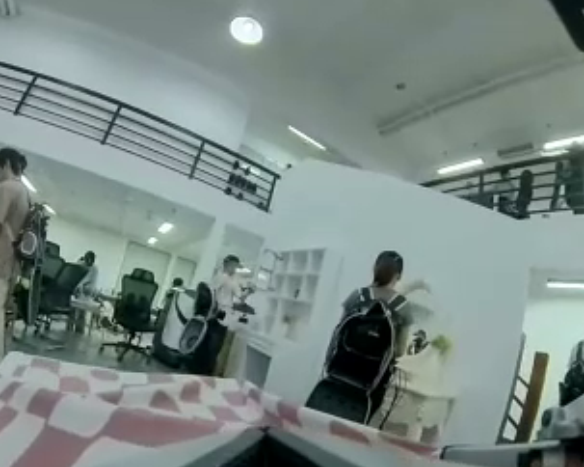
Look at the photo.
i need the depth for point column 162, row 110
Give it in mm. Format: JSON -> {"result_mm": 4625}
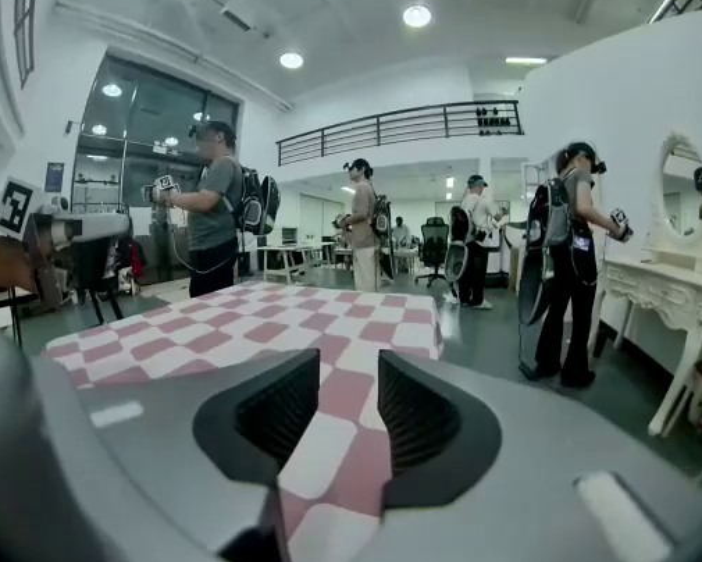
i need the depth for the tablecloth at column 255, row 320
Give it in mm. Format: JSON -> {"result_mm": 471}
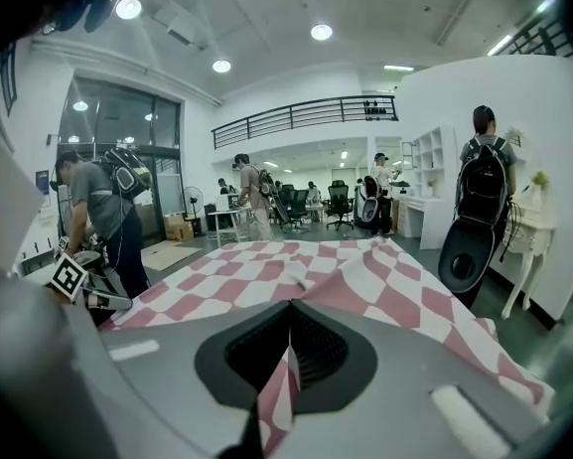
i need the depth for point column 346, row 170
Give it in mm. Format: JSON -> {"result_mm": 6797}
